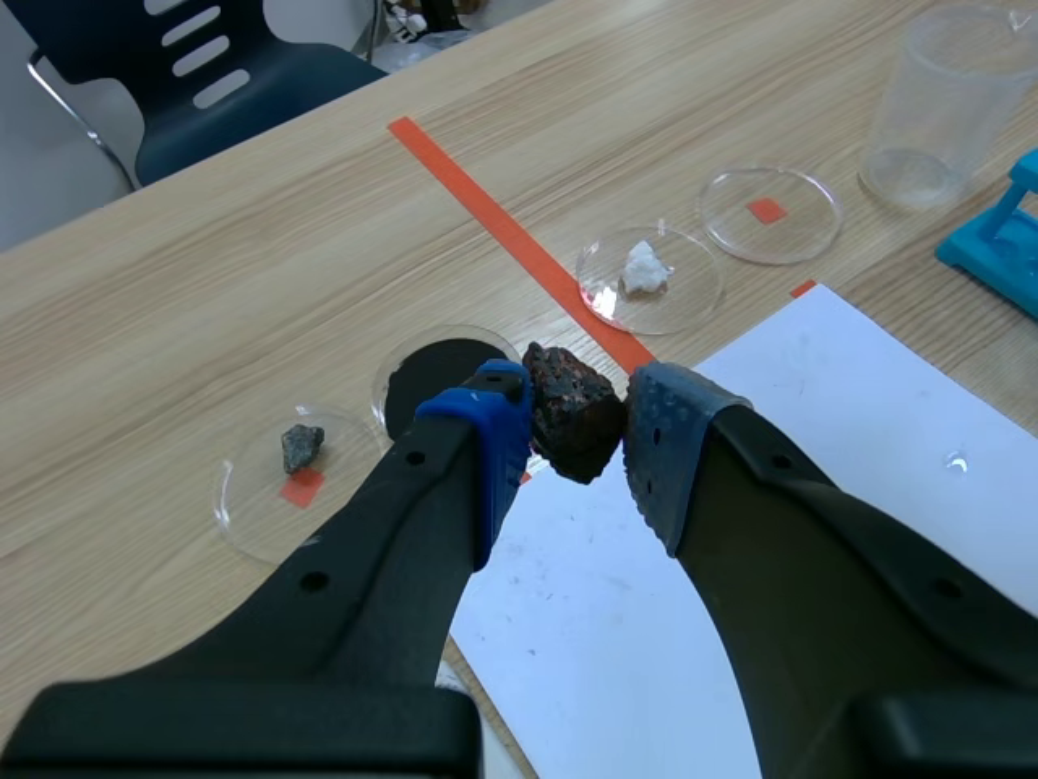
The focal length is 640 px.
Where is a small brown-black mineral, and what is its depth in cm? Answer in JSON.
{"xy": [578, 409], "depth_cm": 14.7}
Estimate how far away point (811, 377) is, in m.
0.36
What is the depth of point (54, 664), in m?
0.31
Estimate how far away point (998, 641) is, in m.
0.07
